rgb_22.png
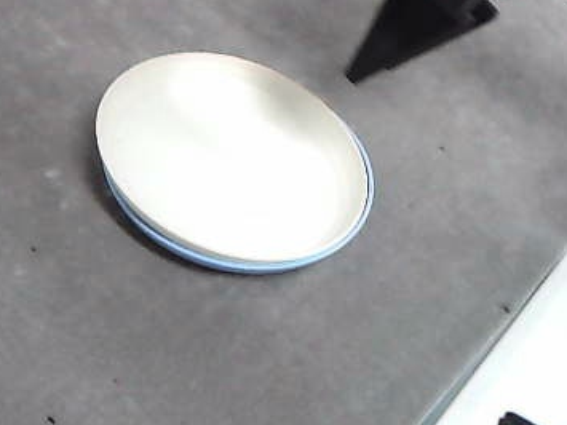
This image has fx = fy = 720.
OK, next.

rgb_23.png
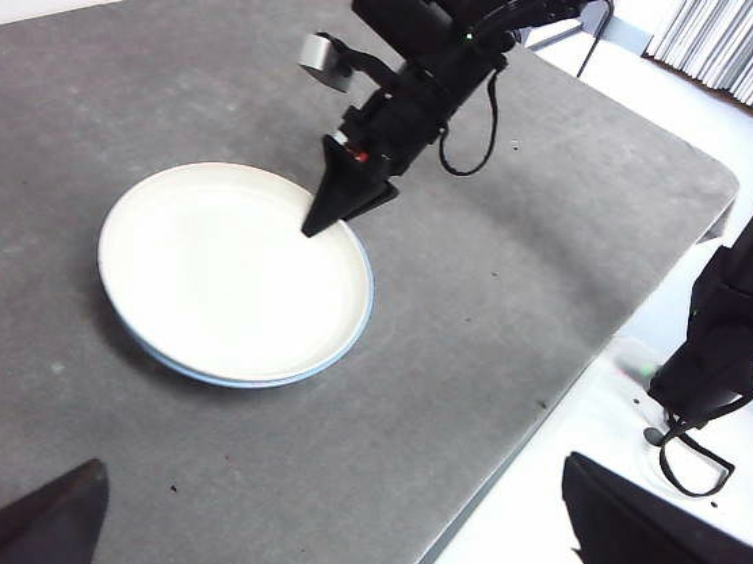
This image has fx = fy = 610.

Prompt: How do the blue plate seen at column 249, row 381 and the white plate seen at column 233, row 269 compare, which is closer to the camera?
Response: The blue plate is in front.

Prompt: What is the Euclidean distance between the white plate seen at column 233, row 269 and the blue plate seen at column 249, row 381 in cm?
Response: It's about 11.4 centimeters.

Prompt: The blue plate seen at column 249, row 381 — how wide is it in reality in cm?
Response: 21.9 centimeters, roughly.

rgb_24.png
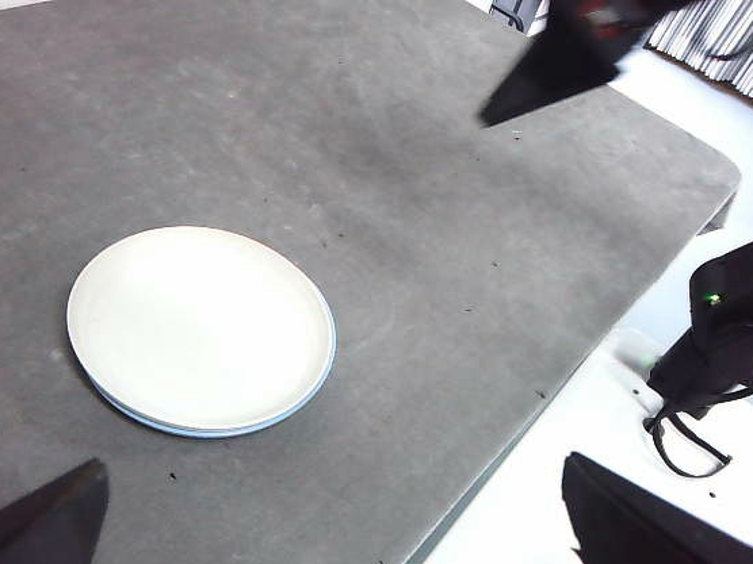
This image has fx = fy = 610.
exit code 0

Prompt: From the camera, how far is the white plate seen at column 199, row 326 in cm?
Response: 50.9 centimeters, roughly.

